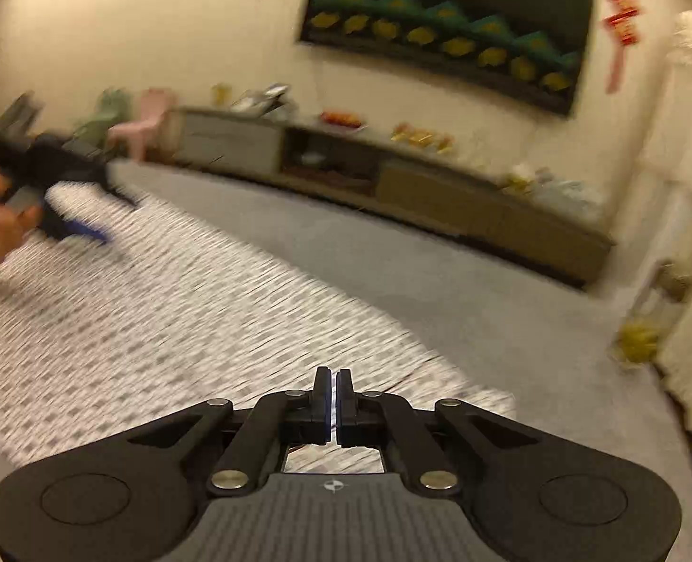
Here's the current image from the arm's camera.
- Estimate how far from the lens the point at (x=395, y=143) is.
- 1.58 m.
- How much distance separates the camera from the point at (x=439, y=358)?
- 0.34 m.
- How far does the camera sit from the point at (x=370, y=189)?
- 1.63 m.
